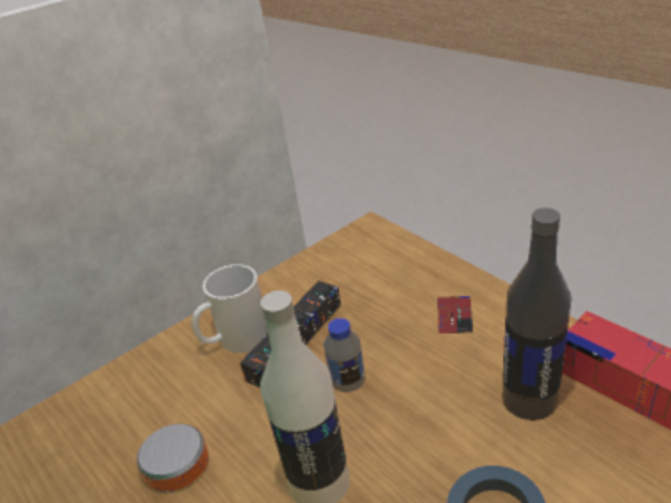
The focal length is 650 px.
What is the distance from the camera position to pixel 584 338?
2.807 ft

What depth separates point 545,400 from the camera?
2.686 feet

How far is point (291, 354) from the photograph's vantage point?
65.8 cm

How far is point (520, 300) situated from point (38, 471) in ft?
2.179

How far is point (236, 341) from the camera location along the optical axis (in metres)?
1.003

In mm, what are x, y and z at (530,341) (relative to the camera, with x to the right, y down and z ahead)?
(233, 107, 759)

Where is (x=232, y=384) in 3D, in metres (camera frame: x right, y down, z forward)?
(-0.149, 0.195, 0.967)

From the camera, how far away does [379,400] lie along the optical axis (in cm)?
90.5

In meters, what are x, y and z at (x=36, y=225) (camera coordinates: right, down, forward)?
(-0.513, -0.043, 1.176)

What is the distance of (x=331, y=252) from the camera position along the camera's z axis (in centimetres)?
120.1

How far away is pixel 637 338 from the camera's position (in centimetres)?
84.2

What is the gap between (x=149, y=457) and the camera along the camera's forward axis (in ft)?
2.747

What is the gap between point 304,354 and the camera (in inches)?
26.37

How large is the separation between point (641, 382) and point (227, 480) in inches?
21.26

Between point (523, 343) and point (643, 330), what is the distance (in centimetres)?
162.5
